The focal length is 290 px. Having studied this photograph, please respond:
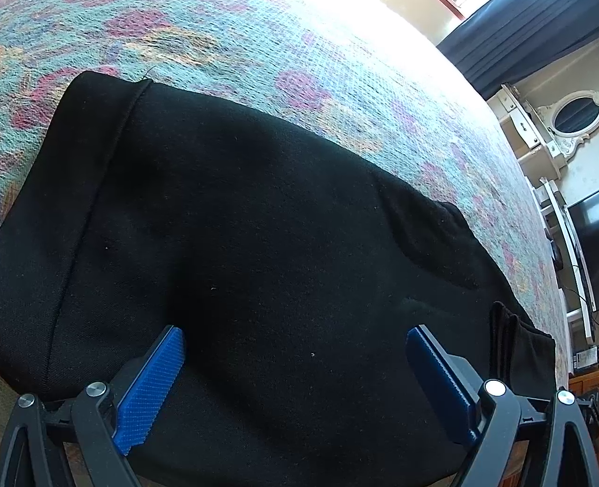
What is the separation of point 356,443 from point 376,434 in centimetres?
1.8

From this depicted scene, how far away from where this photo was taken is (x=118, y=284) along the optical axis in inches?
4.39

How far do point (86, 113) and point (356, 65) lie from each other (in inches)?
15.85

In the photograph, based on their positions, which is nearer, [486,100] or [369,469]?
[369,469]

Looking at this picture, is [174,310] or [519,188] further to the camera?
[519,188]

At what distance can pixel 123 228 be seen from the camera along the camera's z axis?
11.6cm

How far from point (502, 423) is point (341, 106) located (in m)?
0.31

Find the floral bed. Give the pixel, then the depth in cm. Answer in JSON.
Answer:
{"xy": [248, 14], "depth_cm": 29.1}

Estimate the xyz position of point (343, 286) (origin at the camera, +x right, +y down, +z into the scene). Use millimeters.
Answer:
(28, 27, 177)

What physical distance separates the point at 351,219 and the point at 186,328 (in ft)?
0.41

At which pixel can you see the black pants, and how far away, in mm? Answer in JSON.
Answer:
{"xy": [257, 235], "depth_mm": 150}

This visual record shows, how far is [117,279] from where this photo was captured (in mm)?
112

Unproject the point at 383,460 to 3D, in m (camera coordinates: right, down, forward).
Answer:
(0.060, 0.152, 0.154)

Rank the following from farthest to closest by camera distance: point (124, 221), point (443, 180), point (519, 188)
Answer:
point (519, 188) > point (443, 180) > point (124, 221)

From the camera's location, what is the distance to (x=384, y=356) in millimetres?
182

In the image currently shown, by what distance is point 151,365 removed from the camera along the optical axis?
76 millimetres

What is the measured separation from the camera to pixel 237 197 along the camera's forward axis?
147 mm

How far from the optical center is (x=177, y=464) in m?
0.10

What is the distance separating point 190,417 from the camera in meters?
0.12
